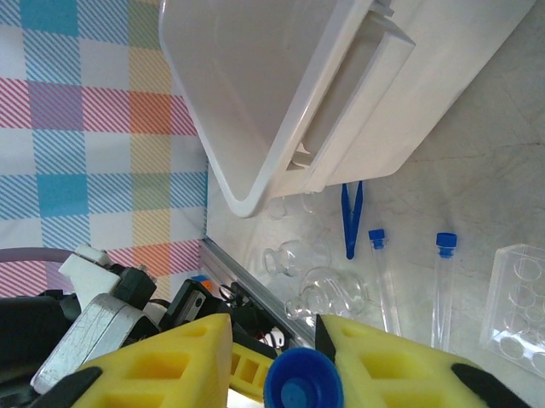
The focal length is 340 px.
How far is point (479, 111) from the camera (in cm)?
26.2
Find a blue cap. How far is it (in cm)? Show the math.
Location: (303, 380)
Endpoints: (266, 377), (339, 377)
Span in pixels = 339 - 266 = 73 px
Real span: about 1.4 cm
Depth = focal length * real span / span in pixels = 340 * 1.4 / 73 = 6.5 cm
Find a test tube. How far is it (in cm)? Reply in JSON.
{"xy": [377, 237], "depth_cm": 34.7}
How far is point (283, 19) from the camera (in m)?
0.452
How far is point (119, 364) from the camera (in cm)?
6.4
